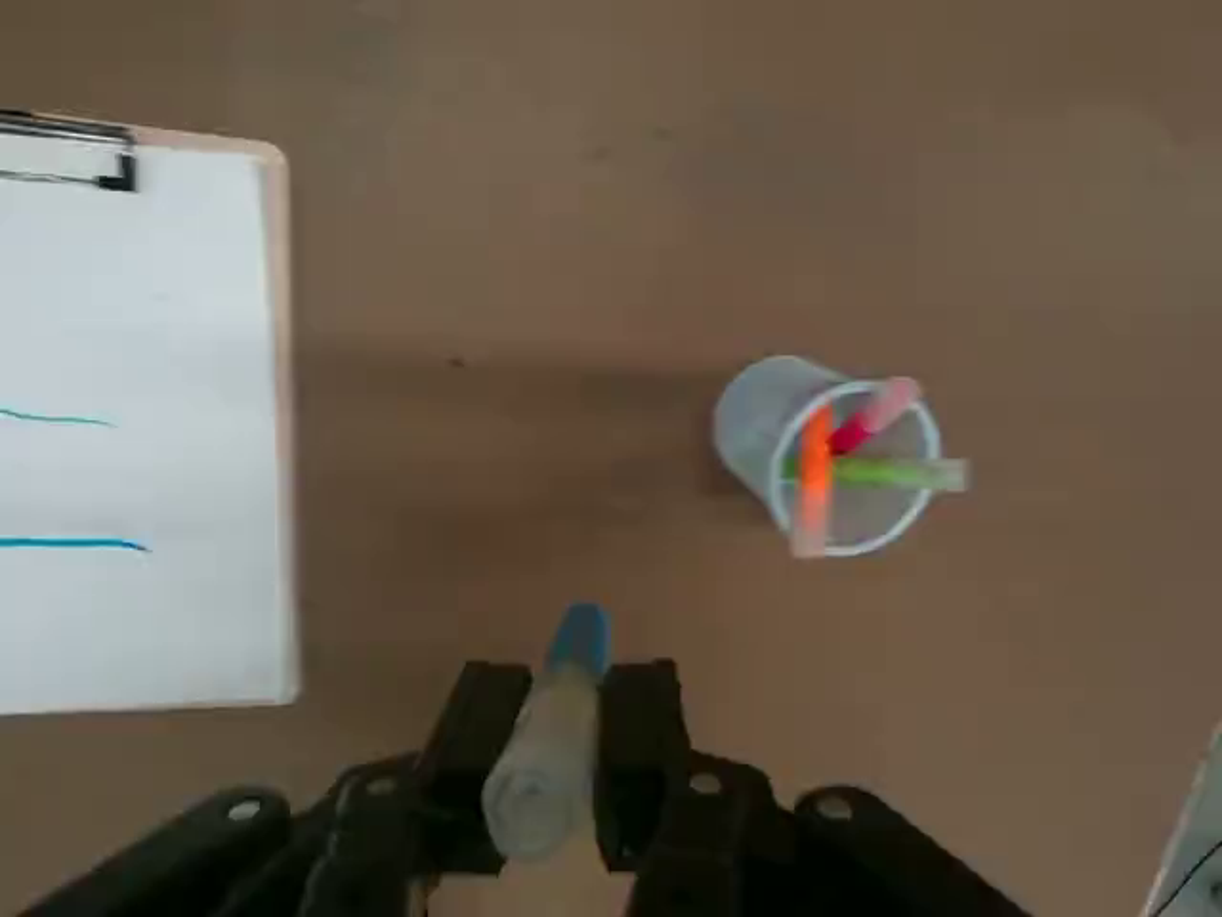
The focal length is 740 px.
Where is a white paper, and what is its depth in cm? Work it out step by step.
Position in the image: (134, 383)
Edges: (150, 128), (150, 709)
Apparent size = 709 − 128 = 581 px
Physical size ≈ 31.0 cm
Depth = focal length × physical size / apparent size = 740 × 31.0 / 581 = 39.5 cm
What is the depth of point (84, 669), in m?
0.404
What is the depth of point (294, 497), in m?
0.400
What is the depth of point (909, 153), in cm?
41.2
